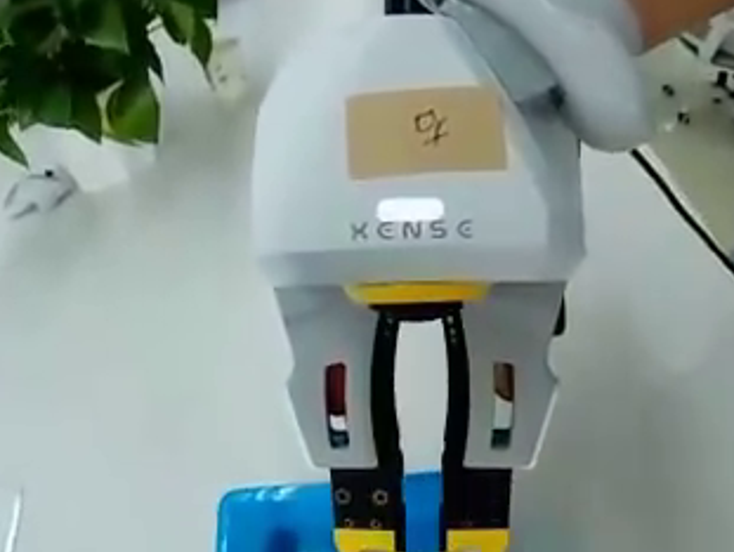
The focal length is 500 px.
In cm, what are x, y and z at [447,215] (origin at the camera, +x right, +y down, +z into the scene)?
(1.2, -0.9, 7.6)

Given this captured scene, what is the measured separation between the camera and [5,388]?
35.7 cm

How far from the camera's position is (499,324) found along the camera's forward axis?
13.8 centimetres

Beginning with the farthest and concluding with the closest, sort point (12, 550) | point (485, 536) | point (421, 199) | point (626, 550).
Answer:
point (12, 550)
point (626, 550)
point (485, 536)
point (421, 199)

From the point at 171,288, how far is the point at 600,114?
390mm

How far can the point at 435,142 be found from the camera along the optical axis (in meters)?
0.078

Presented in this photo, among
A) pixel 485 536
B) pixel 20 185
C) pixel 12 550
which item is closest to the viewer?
pixel 485 536

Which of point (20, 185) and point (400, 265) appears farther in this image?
point (20, 185)

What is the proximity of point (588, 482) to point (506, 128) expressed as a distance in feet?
0.765

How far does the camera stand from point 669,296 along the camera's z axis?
0.318 meters

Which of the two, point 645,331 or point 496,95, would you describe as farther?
point 645,331

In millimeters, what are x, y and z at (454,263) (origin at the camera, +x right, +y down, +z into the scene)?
(14, -2, 79)

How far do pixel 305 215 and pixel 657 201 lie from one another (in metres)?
0.420

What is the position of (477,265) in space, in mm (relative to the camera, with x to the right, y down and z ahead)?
(18, -2, 80)

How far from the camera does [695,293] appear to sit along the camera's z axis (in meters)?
0.315

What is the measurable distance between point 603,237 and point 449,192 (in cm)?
34.5

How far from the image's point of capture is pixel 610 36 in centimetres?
7.3

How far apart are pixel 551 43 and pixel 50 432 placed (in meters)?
0.401

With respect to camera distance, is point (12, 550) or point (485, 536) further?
point (12, 550)

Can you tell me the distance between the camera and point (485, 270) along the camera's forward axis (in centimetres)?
8.1

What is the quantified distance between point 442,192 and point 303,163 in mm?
24

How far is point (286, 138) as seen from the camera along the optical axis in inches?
3.31

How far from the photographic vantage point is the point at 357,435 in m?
0.145
